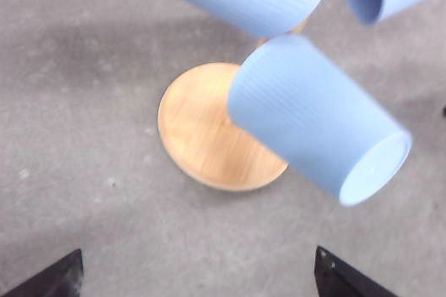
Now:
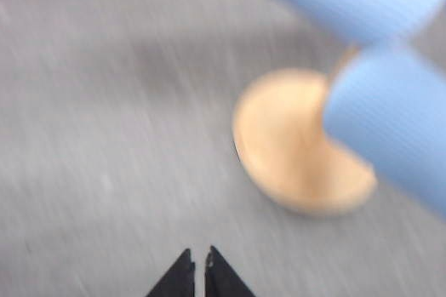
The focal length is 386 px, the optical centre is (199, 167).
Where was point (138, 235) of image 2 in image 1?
[57, 222]
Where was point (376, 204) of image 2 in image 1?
[293, 182]
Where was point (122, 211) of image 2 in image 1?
[41, 200]
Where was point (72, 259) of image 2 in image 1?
out of view
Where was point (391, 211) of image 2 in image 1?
[306, 188]
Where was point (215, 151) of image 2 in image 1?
[138, 138]
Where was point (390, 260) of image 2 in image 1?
[305, 233]
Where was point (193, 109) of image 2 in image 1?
[116, 97]
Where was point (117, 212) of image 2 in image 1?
[35, 201]
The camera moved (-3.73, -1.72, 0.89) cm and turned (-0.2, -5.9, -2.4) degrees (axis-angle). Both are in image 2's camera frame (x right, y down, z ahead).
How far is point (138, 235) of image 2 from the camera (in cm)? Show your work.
Same point in image 1: (57, 222)
Lens distortion: small
Without the rotation = (57, 222) rotated by (0.2, 5.9, 2.4) degrees = (99, 214)
Disparity in x = 99 - 138 = -39 px
Pixels from centre = 99 - 199 = -100 px
Depth = (focal length · move right - pixels from centre · move ahead) / disparity = (386 · (-3.73) - (-100) · 0.89) / (-39) = (-1439.78 - (-89)) / (-39) = -1350.78 / (-39) = 34.6 cm
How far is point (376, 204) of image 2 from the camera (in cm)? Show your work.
Same point in image 1: (293, 182)
Lens distortion: small
Without the rotation = (293, 182) rotated by (0.2, 5.9, 2.4) degrees = (336, 186)
Disparity in x = 336 - 376 = -40 px
Pixels from centre = 336 - 199 = 137 px
Depth = (focal length · move right - pixels from centre · move ahead) / disparity = (386 · (-3.73) - 137 · 0.89) / (-40) = (-1439.78 - 121.93) / (-40) = -1561.71 / (-40) = 39.0 cm
